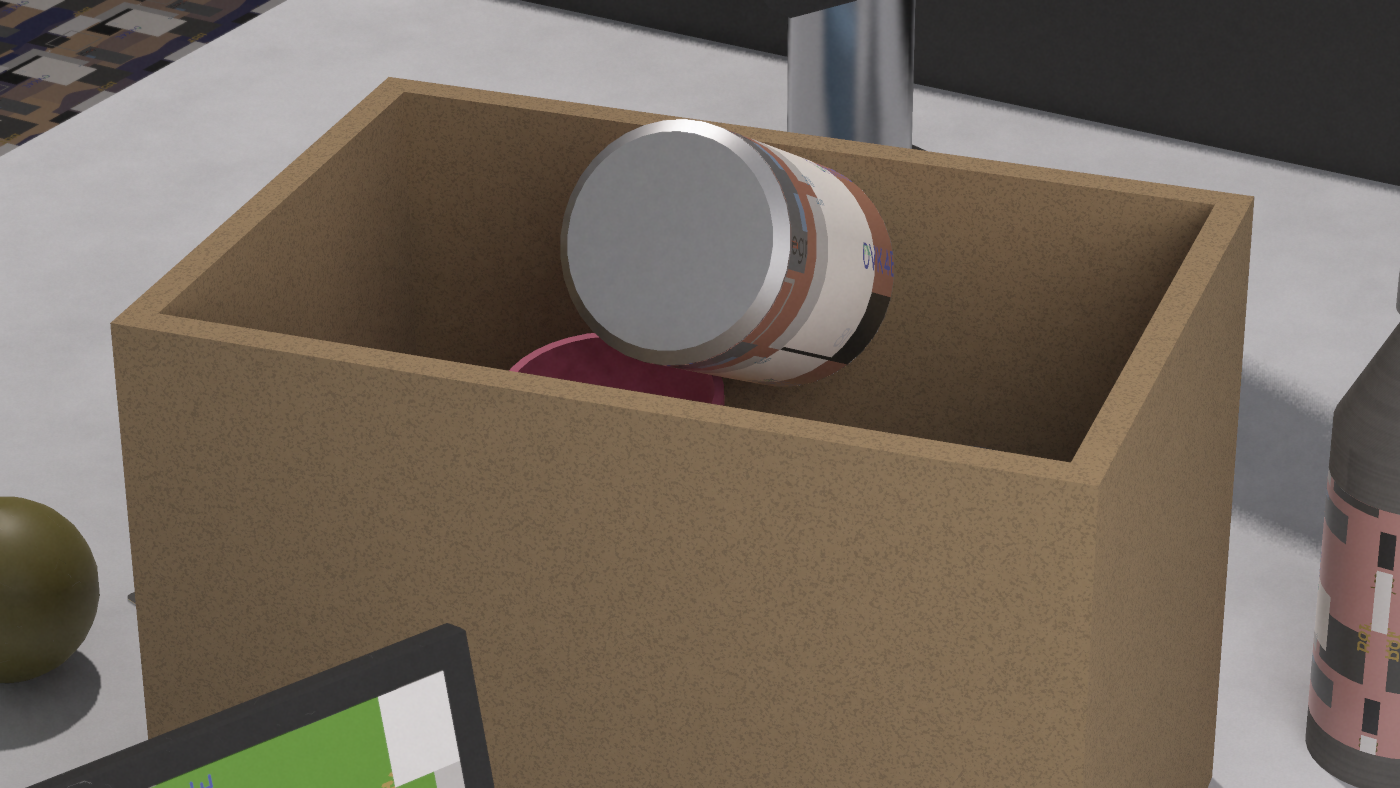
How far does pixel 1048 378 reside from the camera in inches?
46.39

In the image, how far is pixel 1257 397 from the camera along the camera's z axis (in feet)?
4.879

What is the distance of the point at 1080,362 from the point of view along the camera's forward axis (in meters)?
1.172

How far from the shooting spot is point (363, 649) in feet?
3.550

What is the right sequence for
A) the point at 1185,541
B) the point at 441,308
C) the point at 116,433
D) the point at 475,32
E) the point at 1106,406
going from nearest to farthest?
the point at 1106,406 → the point at 1185,541 → the point at 441,308 → the point at 116,433 → the point at 475,32

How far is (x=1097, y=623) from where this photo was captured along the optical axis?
0.998 meters

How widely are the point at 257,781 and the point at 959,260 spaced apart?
0.367 meters

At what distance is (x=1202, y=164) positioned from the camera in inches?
66.83

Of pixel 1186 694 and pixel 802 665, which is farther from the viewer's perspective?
pixel 1186 694

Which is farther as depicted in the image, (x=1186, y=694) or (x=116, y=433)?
(x=116, y=433)

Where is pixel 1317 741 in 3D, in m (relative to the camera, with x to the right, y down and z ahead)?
(0.214, 0.120, 1.242)

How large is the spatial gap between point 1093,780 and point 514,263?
0.310m

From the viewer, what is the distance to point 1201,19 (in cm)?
169.1

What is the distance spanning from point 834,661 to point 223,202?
711 millimetres

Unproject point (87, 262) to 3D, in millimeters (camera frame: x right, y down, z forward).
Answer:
(-275, -59, 1608)

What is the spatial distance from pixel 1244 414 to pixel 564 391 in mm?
524

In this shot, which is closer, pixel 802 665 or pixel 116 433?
pixel 802 665

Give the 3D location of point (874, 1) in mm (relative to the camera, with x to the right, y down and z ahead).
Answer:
(75, -169, 1540)

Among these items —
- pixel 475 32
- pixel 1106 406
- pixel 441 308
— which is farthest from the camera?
pixel 475 32

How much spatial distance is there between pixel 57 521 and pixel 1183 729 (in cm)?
40.8

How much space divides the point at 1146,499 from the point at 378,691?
251mm

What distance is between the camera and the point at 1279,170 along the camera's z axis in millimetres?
1691

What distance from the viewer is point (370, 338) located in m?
1.220
